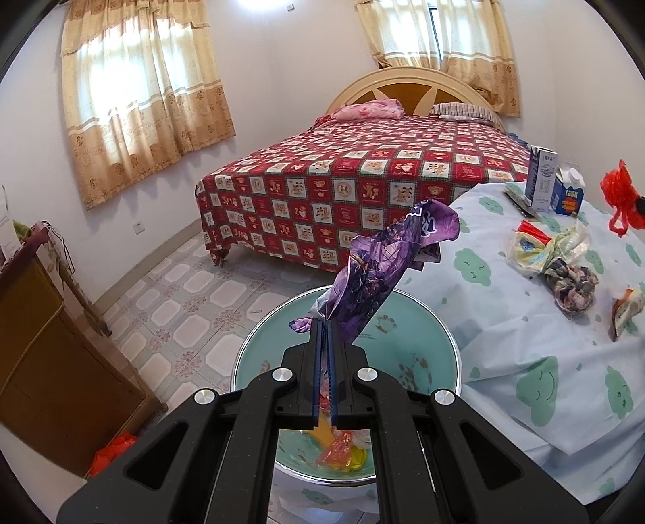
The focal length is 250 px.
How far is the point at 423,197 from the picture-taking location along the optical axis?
672mm

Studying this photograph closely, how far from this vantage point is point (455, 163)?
62.4cm

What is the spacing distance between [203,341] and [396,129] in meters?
1.591

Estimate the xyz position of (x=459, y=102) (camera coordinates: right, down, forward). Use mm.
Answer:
(1225, -1458, 1634)

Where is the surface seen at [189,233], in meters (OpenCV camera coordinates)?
(-1.194, -0.279, 1.986)

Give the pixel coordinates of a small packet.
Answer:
(625, 312)

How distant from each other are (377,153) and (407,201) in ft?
0.711

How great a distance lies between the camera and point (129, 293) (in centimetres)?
147.4

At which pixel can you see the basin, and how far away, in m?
(452,351), 0.201 m

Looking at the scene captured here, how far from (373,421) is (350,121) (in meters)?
2.375

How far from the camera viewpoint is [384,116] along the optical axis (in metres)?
1.867

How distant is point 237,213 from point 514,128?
8.649ft

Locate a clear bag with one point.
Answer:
[540,246]

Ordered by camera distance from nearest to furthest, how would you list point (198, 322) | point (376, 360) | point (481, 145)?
point (376, 360) → point (481, 145) → point (198, 322)

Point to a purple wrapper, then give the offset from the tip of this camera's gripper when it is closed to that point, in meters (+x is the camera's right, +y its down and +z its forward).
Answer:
(383, 278), offset (0.033, -0.027, 0.003)

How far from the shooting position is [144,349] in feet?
3.356

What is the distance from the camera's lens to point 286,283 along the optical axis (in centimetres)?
128.1

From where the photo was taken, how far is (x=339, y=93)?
91.37 inches

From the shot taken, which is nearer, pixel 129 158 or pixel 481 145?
pixel 481 145

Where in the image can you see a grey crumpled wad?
(575, 284)

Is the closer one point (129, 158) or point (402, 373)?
point (402, 373)

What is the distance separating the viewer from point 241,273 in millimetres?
1422
